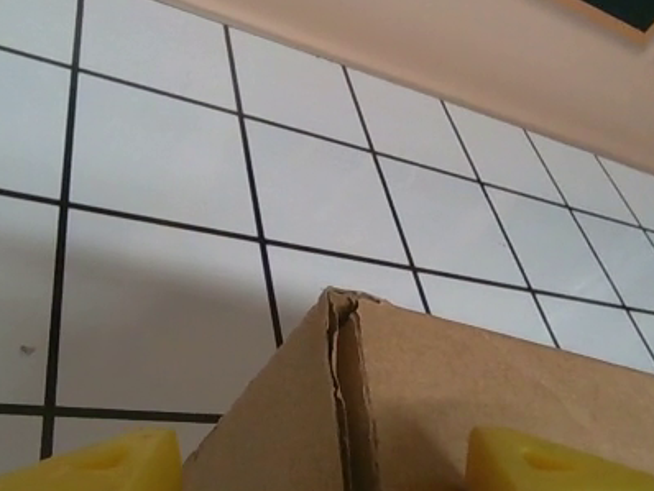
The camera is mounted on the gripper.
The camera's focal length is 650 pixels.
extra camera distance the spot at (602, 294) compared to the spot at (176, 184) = 14.9cm
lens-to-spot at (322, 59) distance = 49.4cm
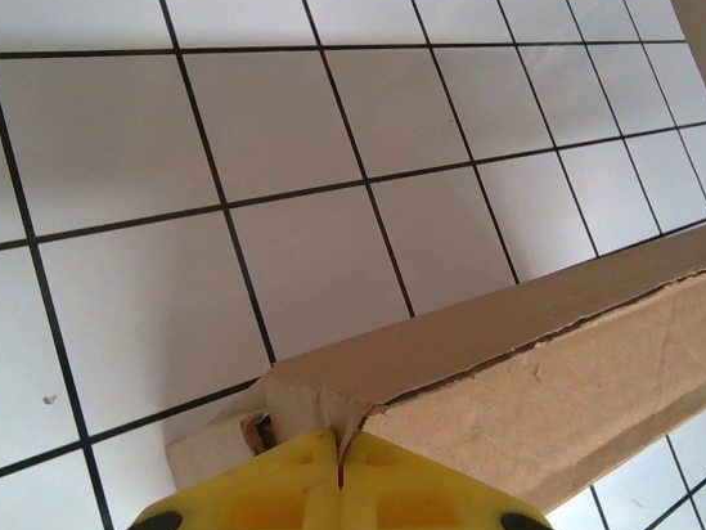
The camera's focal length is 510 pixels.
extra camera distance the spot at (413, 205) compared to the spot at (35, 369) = 12.9cm
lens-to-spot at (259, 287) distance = 28.7cm
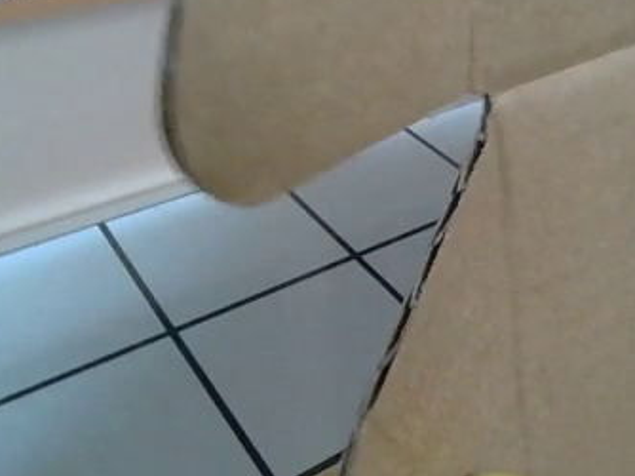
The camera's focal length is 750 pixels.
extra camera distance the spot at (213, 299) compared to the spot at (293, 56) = 30.6cm
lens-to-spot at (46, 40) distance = 39.8cm
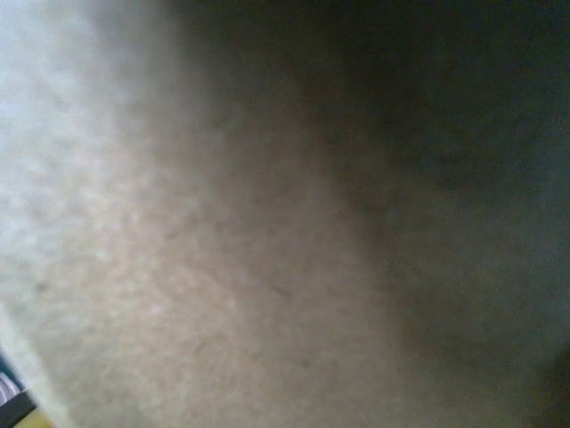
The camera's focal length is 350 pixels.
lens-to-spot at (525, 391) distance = 5.1cm
